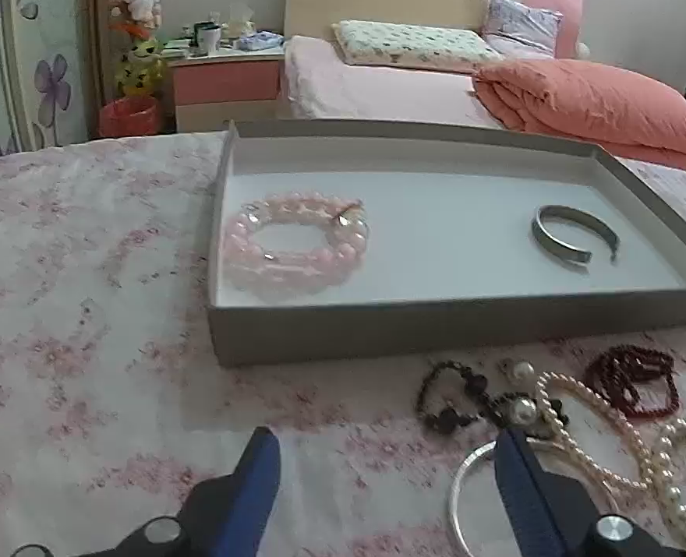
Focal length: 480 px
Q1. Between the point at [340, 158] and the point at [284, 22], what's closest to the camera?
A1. The point at [340, 158]

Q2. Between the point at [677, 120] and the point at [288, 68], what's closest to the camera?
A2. The point at [677, 120]

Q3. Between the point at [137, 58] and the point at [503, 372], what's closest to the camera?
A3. The point at [503, 372]

